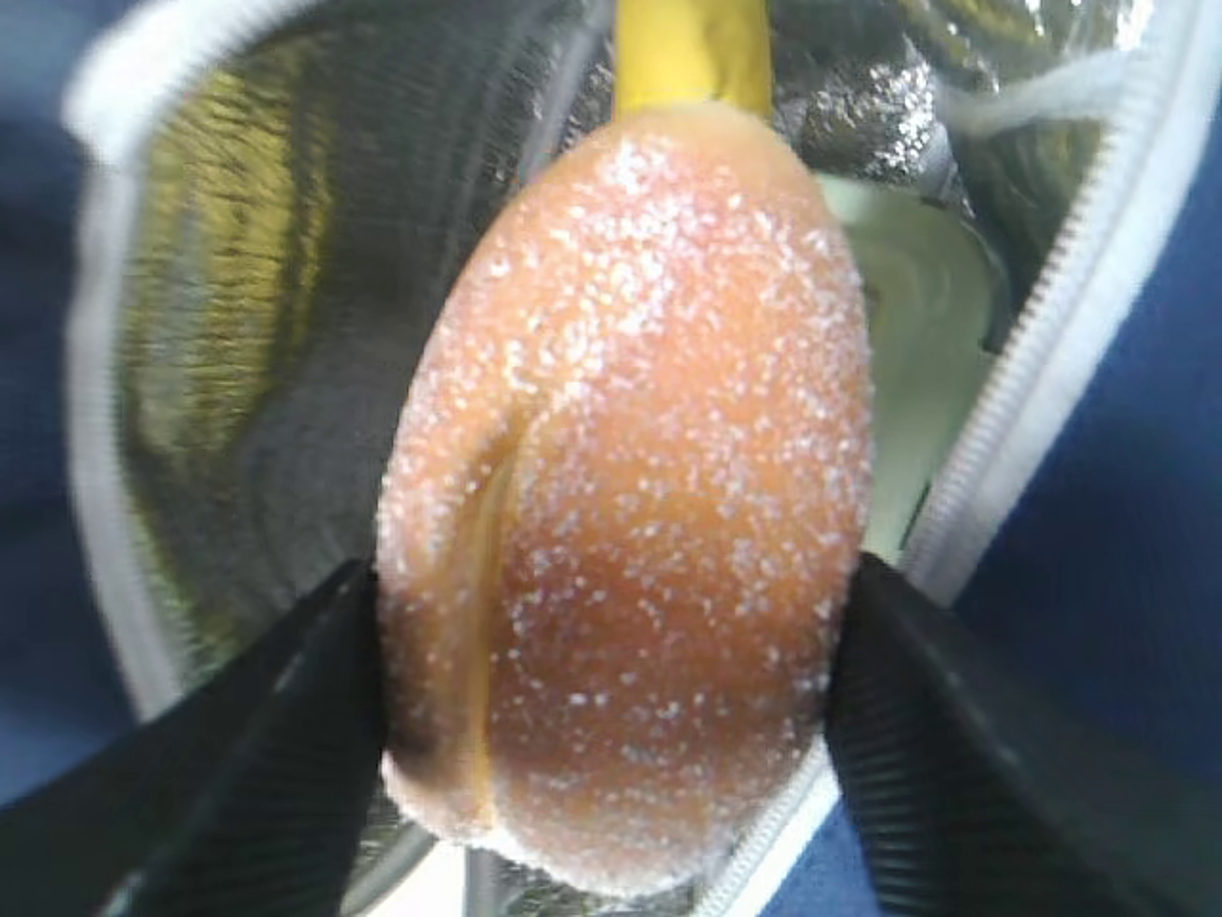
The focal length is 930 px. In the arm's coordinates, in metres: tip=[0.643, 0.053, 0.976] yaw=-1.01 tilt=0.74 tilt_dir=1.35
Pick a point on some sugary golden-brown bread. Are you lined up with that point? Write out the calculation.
Sugary golden-brown bread: at (632, 497)
Where the gripper would land if lowered straight down: (606, 620)
Gap right in the image ≈ 0.017 m
Gap up in the image ≈ 0.016 m
Image right, in the arm's axes = (cos(yaw), sin(yaw)) = (cos(-1.01), sin(-1.01)) = (0.532, -0.847)
Image up, in the arm's axes = (-sin(yaw), cos(yaw)) = (0.847, 0.532)
Move = gap right × image right + gap up × image up = 0.017 × (0.532, -0.847) + 0.016 × (0.847, 0.532) = (0.023, -0.006) m
Target = tip + move = (0.643, 0.053) + (0.023, -0.006) = (0.666, 0.047) m
Length of the move = √(0.023² + (-0.006)²) = 0.024 m
Lined up (within 0.02 m)? 0.024 ≥ 0.02, so no
